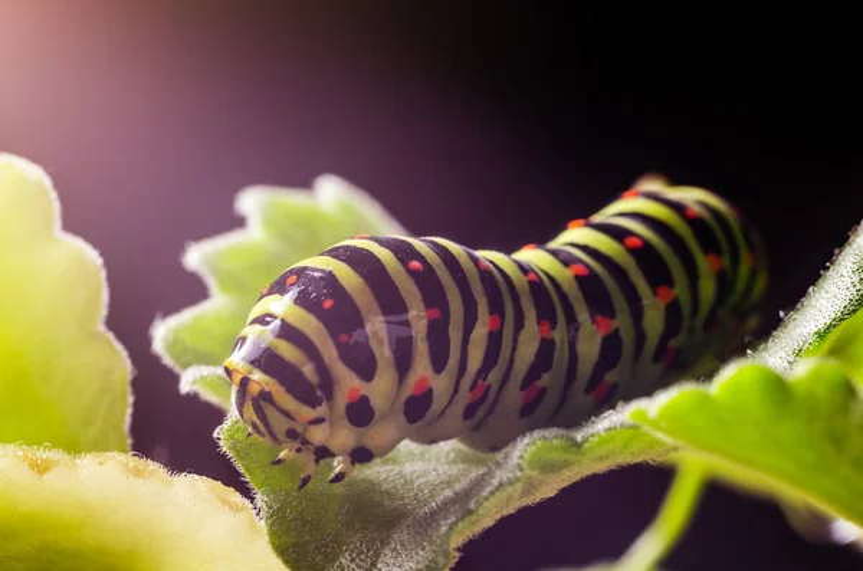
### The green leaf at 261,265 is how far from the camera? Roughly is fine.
Looks like 6 cm.

